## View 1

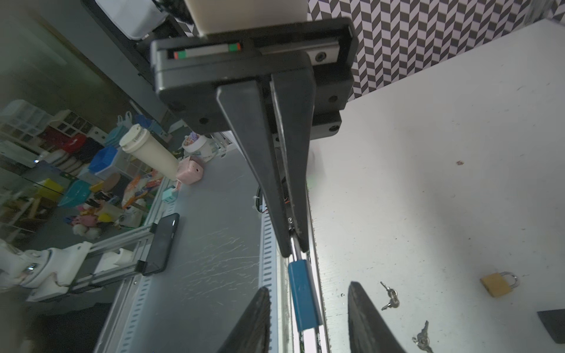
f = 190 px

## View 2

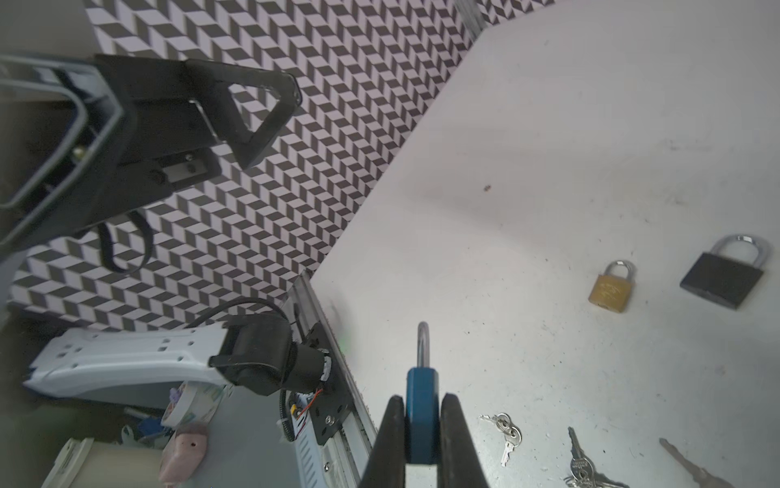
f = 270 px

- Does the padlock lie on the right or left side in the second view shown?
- Right
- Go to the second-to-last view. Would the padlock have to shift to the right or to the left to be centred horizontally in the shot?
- Left
